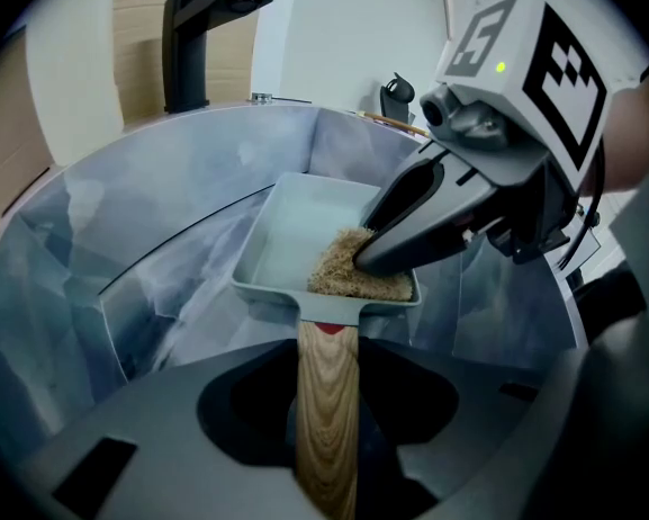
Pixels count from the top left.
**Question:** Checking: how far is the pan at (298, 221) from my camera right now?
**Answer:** About 227 mm

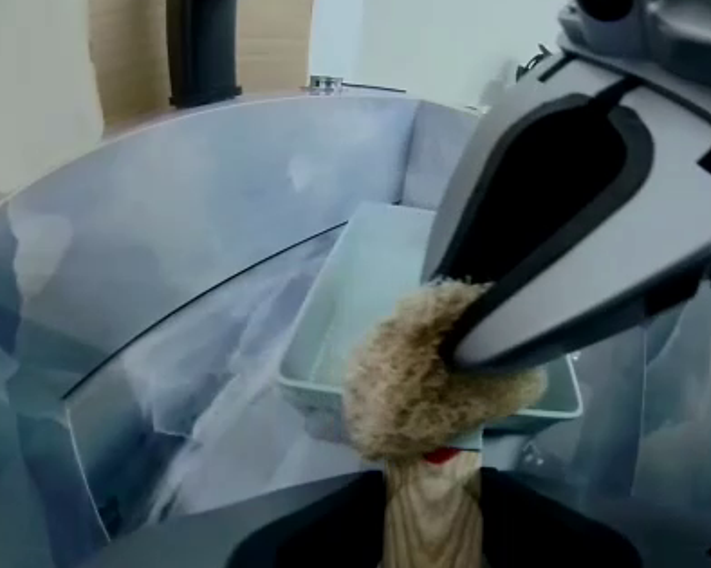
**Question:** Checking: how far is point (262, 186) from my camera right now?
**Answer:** About 224 mm

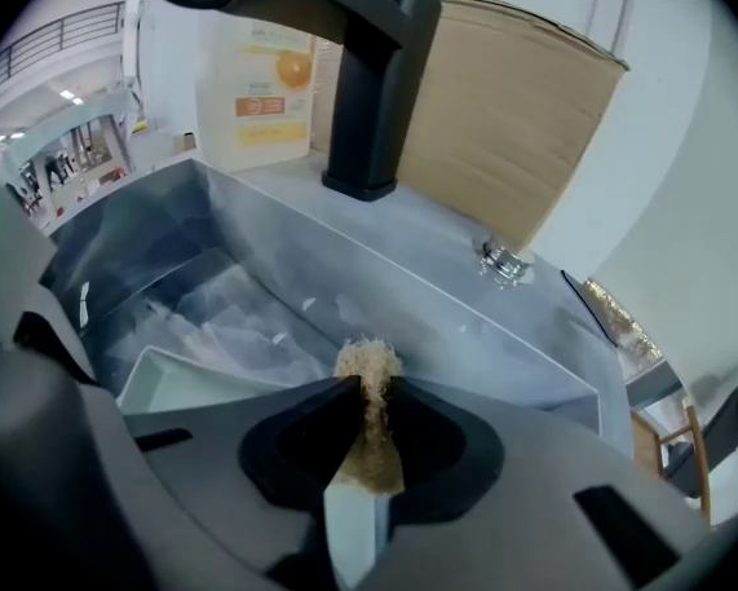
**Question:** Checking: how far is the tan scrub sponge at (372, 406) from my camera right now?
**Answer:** About 101 mm

